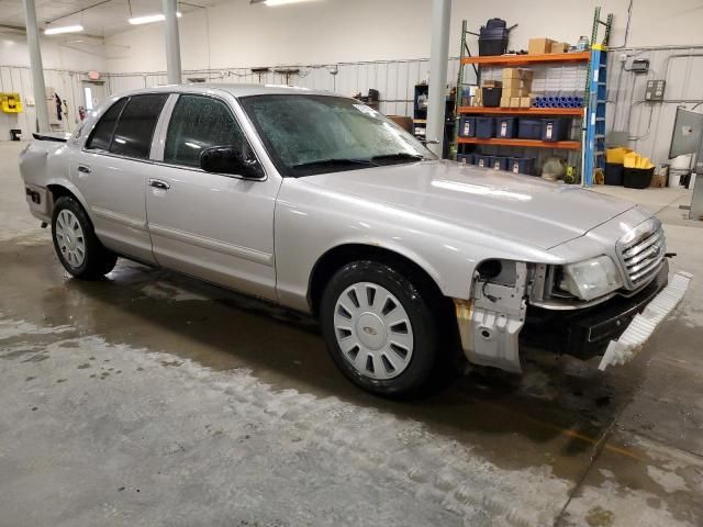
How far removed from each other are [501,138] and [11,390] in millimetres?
9370

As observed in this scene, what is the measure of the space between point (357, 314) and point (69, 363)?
1568 mm

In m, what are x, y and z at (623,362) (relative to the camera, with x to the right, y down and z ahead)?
(1.04, 0.38, 2.07)

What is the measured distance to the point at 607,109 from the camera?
10516 millimetres

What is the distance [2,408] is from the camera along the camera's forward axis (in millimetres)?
2375

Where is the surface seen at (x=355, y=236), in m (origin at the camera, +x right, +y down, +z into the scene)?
(0.02, -0.12, 2.35)

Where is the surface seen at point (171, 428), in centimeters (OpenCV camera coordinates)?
(-75, 69, 225)

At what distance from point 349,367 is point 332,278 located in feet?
1.42

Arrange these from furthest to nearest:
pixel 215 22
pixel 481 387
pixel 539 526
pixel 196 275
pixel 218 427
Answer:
pixel 215 22, pixel 196 275, pixel 481 387, pixel 218 427, pixel 539 526

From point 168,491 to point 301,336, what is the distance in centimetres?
145

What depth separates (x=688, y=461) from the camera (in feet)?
6.94

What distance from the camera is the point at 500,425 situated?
2342 millimetres

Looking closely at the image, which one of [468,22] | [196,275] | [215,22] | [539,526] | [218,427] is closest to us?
[539,526]

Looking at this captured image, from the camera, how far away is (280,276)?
271 cm

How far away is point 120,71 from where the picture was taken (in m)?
22.1

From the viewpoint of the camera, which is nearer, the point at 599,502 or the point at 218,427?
the point at 599,502

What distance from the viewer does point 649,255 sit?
2.43 meters

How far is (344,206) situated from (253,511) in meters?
1.28

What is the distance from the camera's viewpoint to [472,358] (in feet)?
7.20

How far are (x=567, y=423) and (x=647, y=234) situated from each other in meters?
0.94

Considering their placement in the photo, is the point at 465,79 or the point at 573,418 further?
the point at 465,79

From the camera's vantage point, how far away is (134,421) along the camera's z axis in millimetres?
2299

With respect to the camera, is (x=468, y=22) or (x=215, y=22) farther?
(x=215, y=22)
